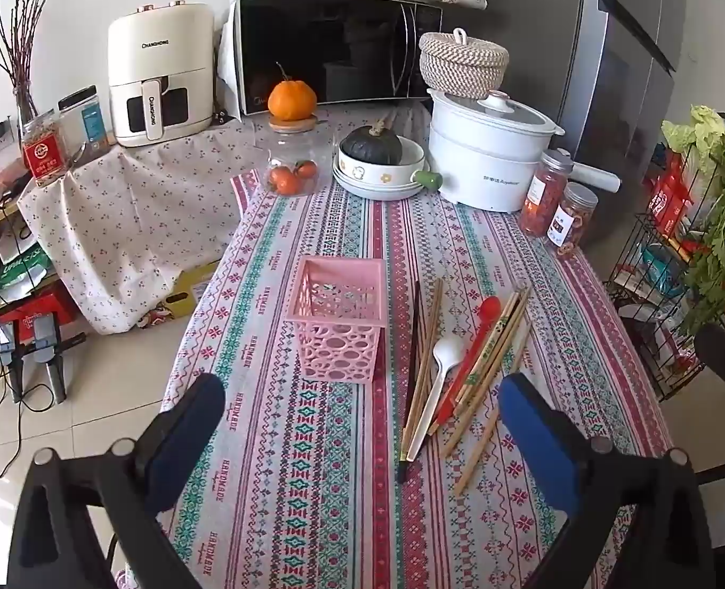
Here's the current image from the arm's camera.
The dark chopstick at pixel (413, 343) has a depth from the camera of 13.5 in.
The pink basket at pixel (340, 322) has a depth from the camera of 9.4 in.
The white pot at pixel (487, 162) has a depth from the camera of 18.1 in.
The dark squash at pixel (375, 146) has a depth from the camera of 19.1 in.
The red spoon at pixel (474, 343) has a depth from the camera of 13.3 in.
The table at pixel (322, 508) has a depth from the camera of 8.8 in.
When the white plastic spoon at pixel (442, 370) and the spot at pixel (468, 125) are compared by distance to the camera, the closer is the white plastic spoon at pixel (442, 370).
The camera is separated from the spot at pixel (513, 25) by 20.7 in.
